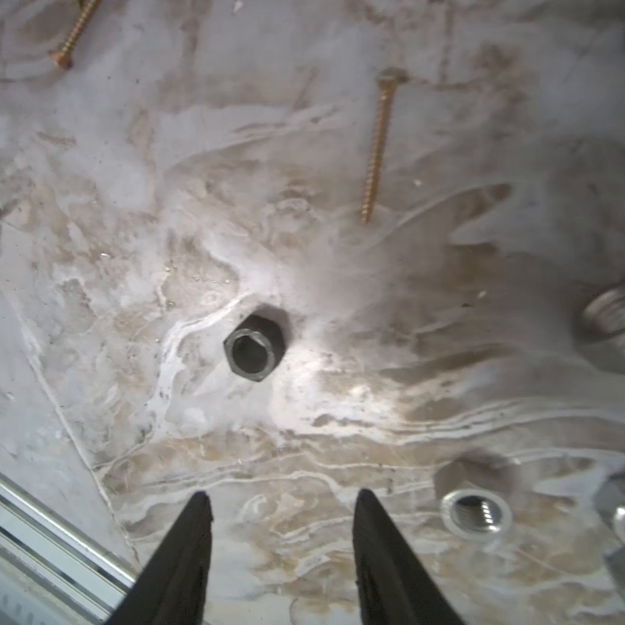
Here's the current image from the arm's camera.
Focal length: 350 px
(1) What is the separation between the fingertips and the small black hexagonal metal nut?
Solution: about 2.2 in
